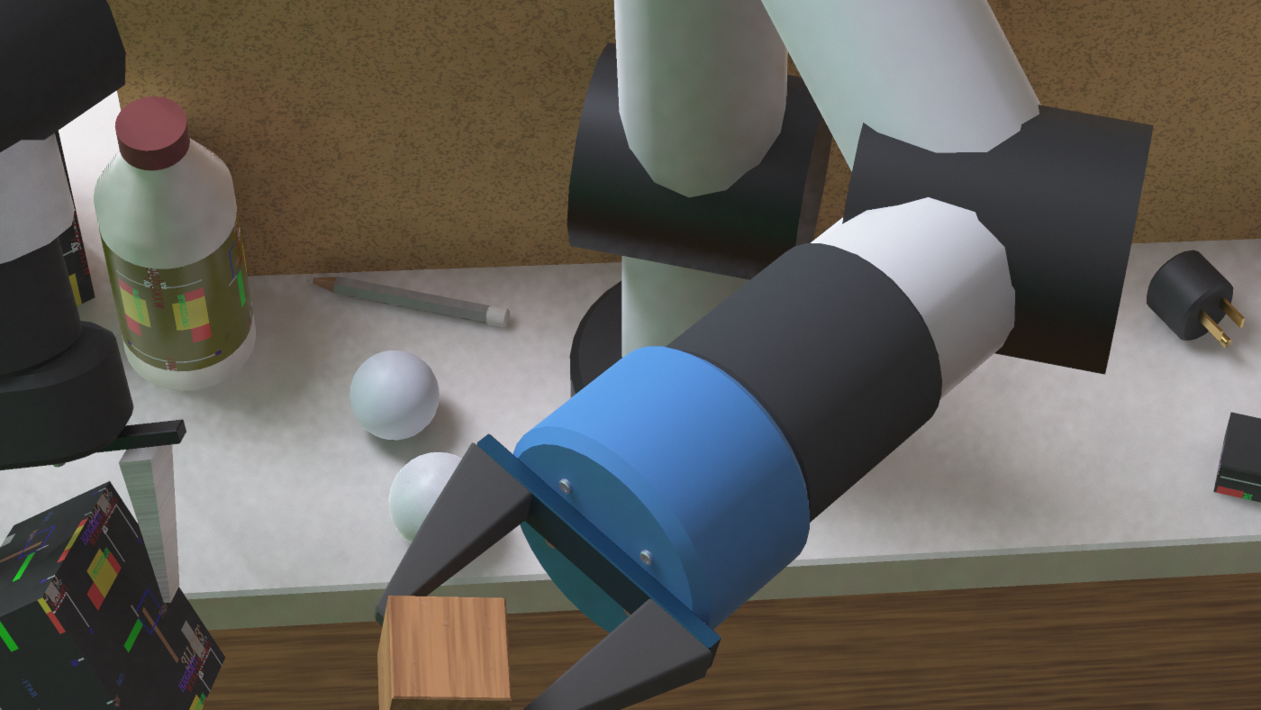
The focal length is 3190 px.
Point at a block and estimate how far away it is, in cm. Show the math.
Location: (444, 654)
Edge pixels: (377, 652), (508, 652)
Size in pixels = 508 - 377 = 131 px
Physical size ≈ 3.9 cm
Depth = focal length * physical size / size in pixels = 3190 * 3.9 / 131 = 95.0 cm
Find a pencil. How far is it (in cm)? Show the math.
Location: (414, 300)
Edge pixels: (307, 280), (509, 318)
Size in pixels = sqrt((509 - 307)^2 + (318 - 280)^2) = 206 px
Physical size ≈ 9.7 cm
Depth = focal length * physical size / size in pixels = 3190 * 9.7 / 206 = 150.2 cm
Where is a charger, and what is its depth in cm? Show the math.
Location: (1192, 297)
Edge pixels: (1171, 329), (1224, 277)
Size in pixels = sqrt((1224 - 1171)^2 + (329 - 277)^2) = 74 px
Physical size ≈ 3.3 cm
Depth = focal length * physical size / size in pixels = 3190 * 3.3 / 74 = 142.3 cm
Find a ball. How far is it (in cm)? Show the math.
Location: (394, 395)
Edge pixels: (349, 395), (439, 395)
Size in pixels = 439 - 349 = 90 px
Physical size ≈ 3.9 cm
Depth = focal length * physical size / size in pixels = 3190 * 3.9 / 90 = 138.2 cm
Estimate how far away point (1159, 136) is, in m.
1.432
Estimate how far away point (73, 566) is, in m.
1.212
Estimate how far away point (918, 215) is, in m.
1.033
